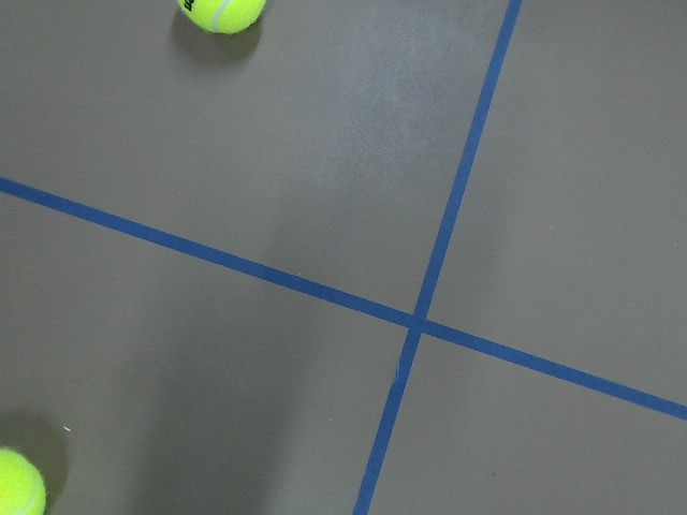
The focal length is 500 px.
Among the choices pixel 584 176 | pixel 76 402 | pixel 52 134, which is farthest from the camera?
pixel 584 176

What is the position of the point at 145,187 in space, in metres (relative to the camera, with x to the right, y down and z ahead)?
(-0.146, -0.051, 0.366)

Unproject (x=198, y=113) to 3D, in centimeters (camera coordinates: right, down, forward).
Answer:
(-11.1, -10.9, 37.7)

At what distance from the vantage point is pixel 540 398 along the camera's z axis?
0.363 m

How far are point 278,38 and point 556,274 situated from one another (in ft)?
0.932

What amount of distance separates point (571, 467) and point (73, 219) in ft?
1.320

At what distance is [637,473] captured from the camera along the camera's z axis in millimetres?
359

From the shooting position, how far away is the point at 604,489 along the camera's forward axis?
14.01 inches

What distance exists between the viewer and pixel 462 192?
1.257 ft

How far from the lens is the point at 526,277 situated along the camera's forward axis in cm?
37.6

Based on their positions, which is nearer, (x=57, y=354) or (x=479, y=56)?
(x=57, y=354)

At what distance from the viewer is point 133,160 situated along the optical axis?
368mm

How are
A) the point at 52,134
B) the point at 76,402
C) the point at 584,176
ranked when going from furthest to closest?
the point at 584,176 > the point at 52,134 > the point at 76,402

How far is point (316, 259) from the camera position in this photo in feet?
1.204

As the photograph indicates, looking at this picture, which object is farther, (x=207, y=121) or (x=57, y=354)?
(x=207, y=121)

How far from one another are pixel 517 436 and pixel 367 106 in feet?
0.890

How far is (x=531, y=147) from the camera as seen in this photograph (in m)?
0.393

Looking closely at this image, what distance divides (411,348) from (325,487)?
0.113 meters

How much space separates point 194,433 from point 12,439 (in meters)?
0.121

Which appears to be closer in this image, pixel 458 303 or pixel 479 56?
pixel 458 303

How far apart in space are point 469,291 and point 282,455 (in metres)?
0.179

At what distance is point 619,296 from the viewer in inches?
14.92

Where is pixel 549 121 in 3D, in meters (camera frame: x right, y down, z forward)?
(0.165, -0.108, 0.397)
